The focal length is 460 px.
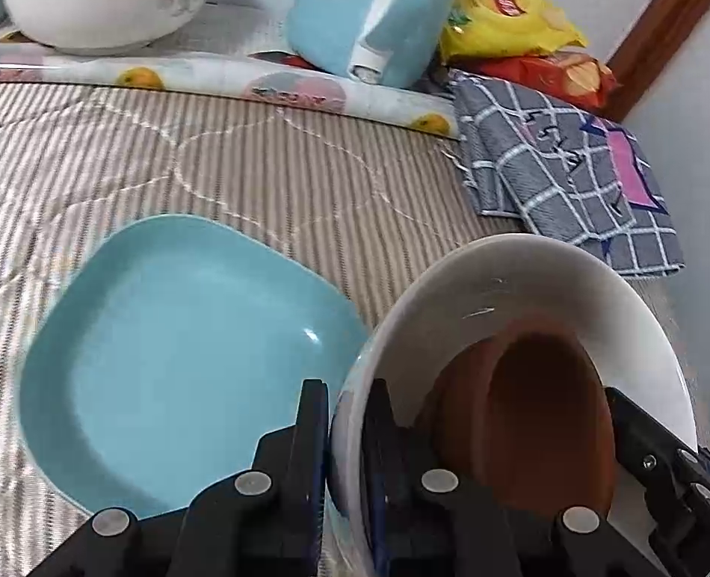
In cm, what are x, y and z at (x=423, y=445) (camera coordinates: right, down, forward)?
(1.4, 3.2, 8.9)

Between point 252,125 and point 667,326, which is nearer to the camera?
point 252,125

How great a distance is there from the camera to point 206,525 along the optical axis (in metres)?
0.066

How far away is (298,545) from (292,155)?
29.3cm

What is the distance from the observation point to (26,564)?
0.135 metres

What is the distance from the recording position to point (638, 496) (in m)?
0.119

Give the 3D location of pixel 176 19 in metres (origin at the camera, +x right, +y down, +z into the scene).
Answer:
(-0.139, -0.209, 0.294)

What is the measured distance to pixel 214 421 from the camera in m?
0.197

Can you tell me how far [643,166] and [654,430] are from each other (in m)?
0.433

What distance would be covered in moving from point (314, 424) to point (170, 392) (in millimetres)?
127

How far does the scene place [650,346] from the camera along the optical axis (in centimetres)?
13.1

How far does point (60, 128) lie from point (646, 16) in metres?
0.736

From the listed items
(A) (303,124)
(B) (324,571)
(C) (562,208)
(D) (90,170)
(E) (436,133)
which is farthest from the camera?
(E) (436,133)

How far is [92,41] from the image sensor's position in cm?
26.4

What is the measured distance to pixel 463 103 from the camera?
1.191 feet

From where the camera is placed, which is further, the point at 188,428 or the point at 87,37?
the point at 87,37

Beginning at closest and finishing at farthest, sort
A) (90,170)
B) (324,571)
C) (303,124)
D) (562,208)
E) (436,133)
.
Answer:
(324,571)
(90,170)
(562,208)
(303,124)
(436,133)

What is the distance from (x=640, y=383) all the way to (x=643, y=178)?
0.399 meters

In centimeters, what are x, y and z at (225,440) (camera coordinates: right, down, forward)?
(-5.9, 7.0, 19.5)

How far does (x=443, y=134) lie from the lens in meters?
0.395

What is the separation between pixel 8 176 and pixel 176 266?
15.0 centimetres

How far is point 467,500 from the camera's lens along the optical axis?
74 millimetres

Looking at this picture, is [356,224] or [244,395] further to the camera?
[356,224]
